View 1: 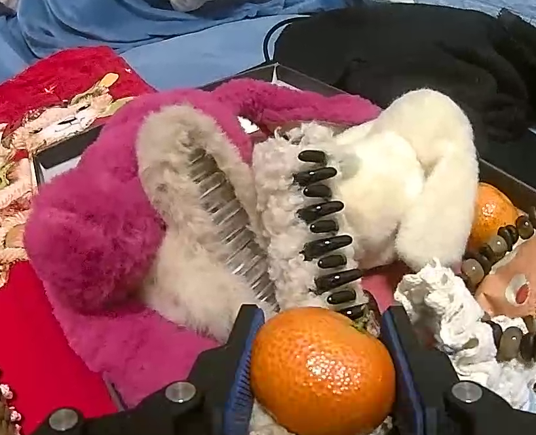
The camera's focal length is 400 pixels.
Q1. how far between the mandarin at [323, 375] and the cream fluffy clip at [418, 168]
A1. ~11.4 cm.

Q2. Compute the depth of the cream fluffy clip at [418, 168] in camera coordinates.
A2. ~16.8 cm.

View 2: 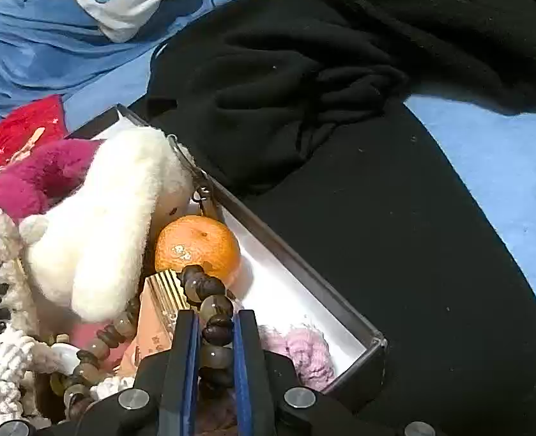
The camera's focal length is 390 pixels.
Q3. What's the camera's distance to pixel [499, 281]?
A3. ~14.1 cm.

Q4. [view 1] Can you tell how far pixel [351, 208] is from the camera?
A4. ~15.9 cm.

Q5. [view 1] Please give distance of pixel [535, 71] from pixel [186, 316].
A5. ~34.9 cm.

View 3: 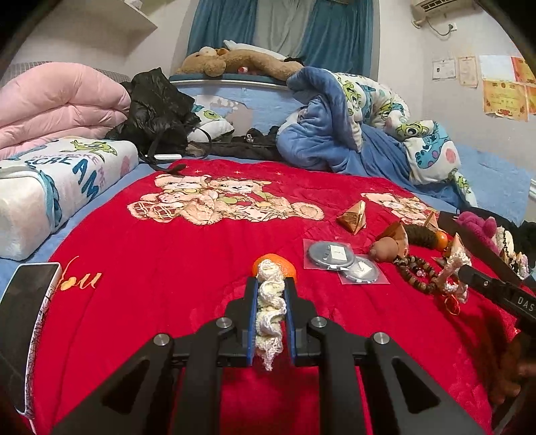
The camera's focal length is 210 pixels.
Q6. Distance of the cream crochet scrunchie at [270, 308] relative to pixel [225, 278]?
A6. ~9.4 cm.

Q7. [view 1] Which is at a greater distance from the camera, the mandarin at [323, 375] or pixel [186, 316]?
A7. Pixel [186, 316].

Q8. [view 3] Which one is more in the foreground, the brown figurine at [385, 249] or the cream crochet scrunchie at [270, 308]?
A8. The cream crochet scrunchie.

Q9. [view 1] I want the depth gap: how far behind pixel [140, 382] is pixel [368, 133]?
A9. ~7.4 cm.

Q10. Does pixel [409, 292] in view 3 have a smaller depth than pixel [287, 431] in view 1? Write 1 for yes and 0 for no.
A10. 0

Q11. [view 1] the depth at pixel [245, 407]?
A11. ~8.7 cm.

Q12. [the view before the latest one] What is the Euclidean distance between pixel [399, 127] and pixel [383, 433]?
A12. ~21.3 cm.

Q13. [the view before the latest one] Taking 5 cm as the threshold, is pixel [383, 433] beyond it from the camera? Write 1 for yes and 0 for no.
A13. 1

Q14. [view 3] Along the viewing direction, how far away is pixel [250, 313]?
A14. ~8.5 cm.

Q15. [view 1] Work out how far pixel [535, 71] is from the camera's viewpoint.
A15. ~28.5 cm.

